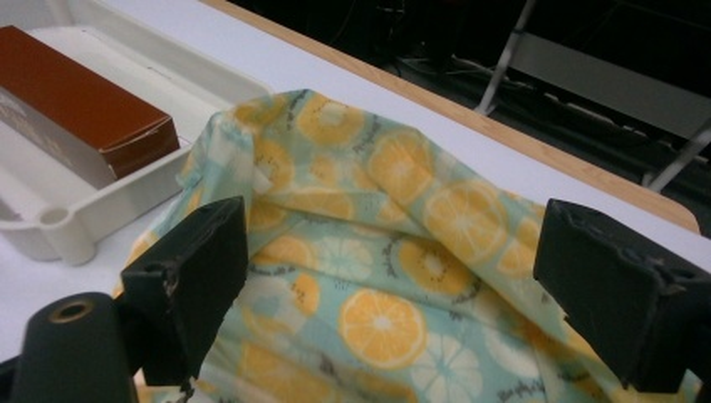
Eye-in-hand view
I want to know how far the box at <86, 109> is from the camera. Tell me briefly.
Its depth is about 22.6 cm.
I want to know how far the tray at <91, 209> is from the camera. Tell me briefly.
Its depth is about 20.4 cm.
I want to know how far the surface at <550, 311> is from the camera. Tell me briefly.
Its depth is about 17.8 cm.
